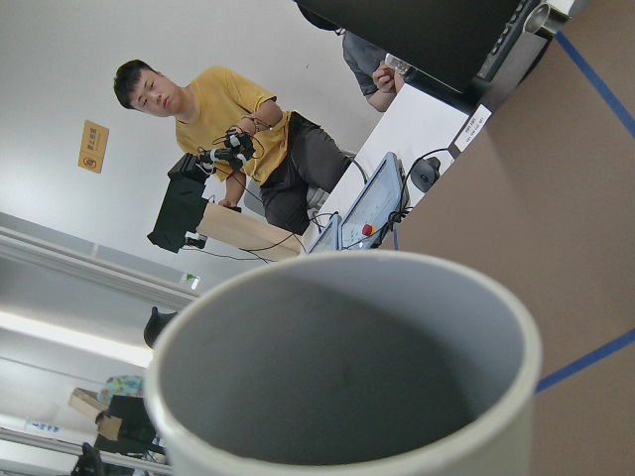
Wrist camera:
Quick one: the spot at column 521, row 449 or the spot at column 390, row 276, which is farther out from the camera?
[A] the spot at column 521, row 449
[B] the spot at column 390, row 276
B
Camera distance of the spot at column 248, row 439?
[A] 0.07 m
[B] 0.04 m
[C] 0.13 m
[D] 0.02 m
C
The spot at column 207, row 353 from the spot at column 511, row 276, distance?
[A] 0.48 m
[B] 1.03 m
A
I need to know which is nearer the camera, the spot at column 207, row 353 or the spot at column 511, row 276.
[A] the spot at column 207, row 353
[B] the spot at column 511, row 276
A
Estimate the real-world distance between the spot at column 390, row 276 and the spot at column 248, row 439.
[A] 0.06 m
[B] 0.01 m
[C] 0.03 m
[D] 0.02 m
A
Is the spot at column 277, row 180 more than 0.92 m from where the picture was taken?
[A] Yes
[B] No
A
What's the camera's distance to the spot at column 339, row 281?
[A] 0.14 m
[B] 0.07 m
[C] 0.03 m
A
